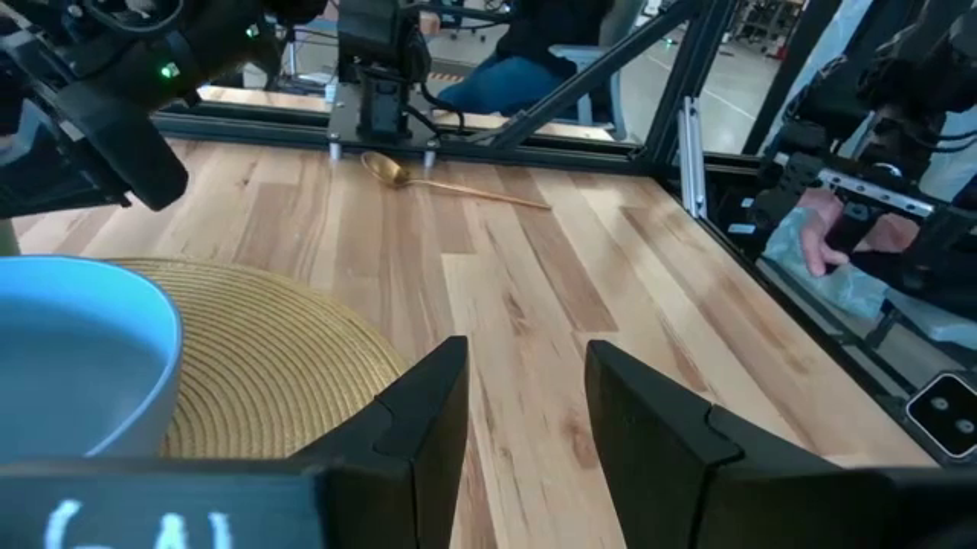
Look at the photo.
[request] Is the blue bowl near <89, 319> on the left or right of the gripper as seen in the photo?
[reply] left
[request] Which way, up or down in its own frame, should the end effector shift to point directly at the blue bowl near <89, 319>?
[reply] down
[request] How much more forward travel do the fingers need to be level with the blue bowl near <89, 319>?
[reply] about 13.8 cm
